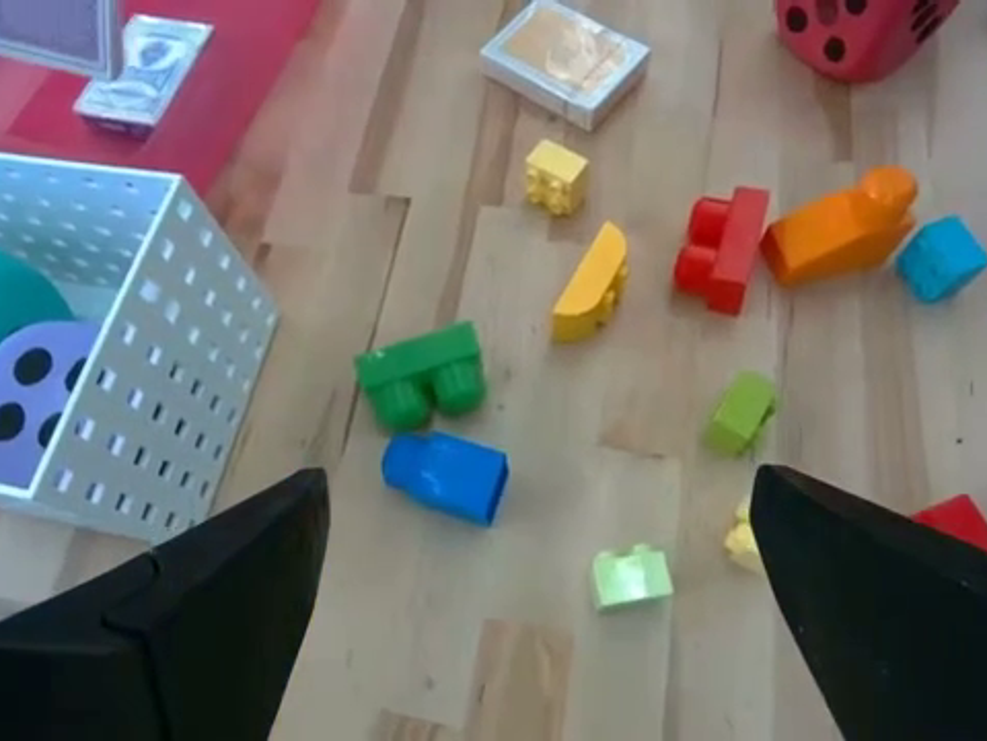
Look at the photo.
To come in line with the gripper, the green brick at 422,375 has to travel across the image to the right.
The blue brick at 443,476 is out of line with the gripper, and to fix that it must be moved in the image to the right.
